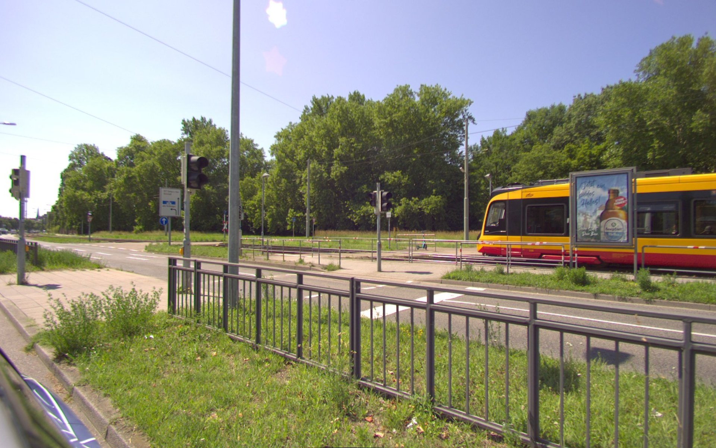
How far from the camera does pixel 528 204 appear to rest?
1591 centimetres

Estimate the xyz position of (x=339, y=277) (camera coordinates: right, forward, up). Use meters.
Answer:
(-0.46, 12.97, -1.86)

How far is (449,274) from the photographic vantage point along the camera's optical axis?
1151cm

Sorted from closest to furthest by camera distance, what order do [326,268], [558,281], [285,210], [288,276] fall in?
1. [558,281]
2. [288,276]
3. [326,268]
4. [285,210]

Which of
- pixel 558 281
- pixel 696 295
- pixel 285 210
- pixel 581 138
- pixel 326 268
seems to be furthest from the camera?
pixel 285 210

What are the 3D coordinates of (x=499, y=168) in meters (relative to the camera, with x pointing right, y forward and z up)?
(27.24, 68.90, 9.67)

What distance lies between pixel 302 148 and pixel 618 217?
175 feet

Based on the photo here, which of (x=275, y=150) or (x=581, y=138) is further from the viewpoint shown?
(x=275, y=150)

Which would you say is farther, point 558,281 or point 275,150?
point 275,150

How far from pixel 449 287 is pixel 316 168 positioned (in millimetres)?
46654

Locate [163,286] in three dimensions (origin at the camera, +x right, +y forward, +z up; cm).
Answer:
(-485, 954, -159)

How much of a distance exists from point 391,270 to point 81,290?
950 centimetres

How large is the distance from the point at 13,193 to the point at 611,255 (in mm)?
19191

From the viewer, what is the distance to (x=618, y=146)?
146ft

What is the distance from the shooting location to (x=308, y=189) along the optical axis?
4979cm

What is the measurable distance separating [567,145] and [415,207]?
66.0 ft

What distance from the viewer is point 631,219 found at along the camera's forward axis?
9043 millimetres

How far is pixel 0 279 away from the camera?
10859 mm

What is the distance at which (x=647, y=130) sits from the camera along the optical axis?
132 ft

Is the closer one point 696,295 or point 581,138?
point 696,295

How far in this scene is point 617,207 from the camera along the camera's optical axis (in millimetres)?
9308

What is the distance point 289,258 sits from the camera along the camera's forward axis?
63.9 ft

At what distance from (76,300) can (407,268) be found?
10435mm
